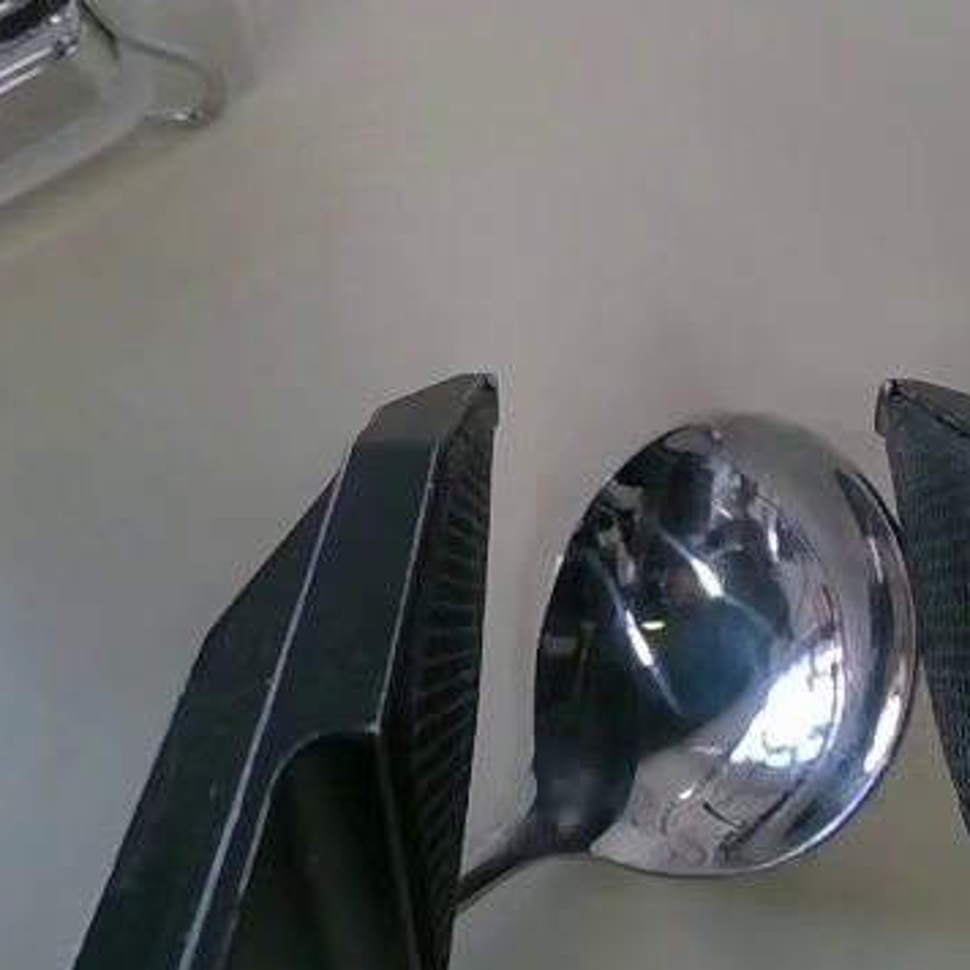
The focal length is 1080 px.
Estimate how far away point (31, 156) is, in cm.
20.6
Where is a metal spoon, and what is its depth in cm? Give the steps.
Location: (728, 658)
Edge pixels: (660, 873), (799, 429)
Apparent size = sqrt((799 - 660)^2 + (873 - 429)^2) = 465 px
Actual size ≈ 4.8 cm
Distance from the camera = focal length * actual size / apparent size = 1080 * 4.8 / 465 = 11.1 cm
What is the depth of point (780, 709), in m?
0.11
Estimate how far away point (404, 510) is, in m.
0.07
